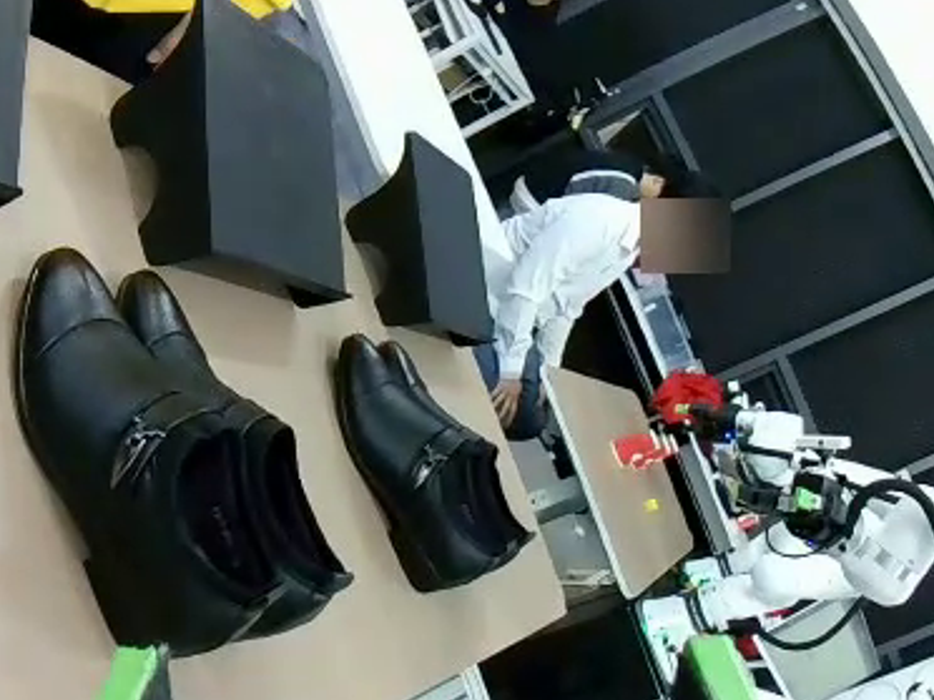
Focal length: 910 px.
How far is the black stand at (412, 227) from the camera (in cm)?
113.1
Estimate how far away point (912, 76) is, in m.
3.958
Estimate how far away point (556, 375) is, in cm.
218.8
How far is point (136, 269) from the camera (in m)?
0.674
